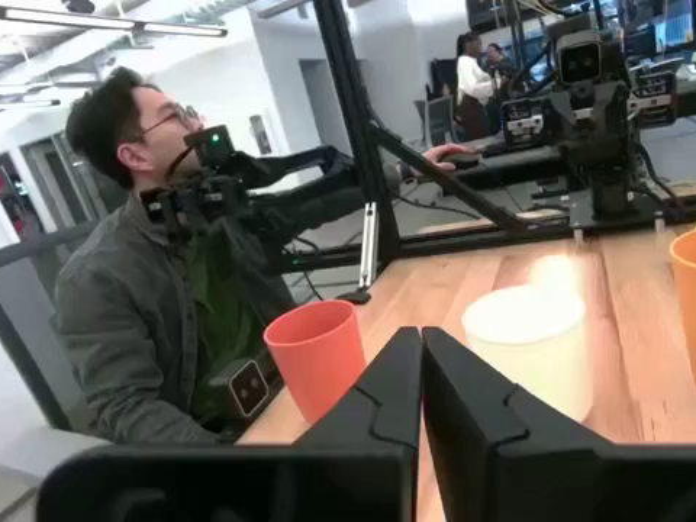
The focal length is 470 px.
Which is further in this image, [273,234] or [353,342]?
[273,234]

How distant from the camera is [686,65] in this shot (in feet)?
3.14

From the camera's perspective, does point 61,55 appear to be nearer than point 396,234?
No

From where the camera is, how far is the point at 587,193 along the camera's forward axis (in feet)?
2.45

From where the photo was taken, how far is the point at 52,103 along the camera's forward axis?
4.98 m

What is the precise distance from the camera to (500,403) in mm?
68

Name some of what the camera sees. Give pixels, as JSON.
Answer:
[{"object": "seated person", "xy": [138, 290]}]

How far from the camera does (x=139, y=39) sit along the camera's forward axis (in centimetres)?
479.6

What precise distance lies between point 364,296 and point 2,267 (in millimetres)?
532

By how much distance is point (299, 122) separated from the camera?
203.08 inches

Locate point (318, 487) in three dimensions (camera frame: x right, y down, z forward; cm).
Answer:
(-0.2, 1.8, 3.6)

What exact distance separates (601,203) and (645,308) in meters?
0.26

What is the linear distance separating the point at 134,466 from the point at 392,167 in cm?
80.9

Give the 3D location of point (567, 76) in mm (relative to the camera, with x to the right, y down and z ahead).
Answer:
(259, -218, 538)

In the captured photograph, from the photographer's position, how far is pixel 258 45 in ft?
15.72

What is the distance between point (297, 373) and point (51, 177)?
5.61m

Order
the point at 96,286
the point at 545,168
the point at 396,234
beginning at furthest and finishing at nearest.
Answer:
the point at 545,168, the point at 396,234, the point at 96,286

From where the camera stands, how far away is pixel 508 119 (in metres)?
0.58
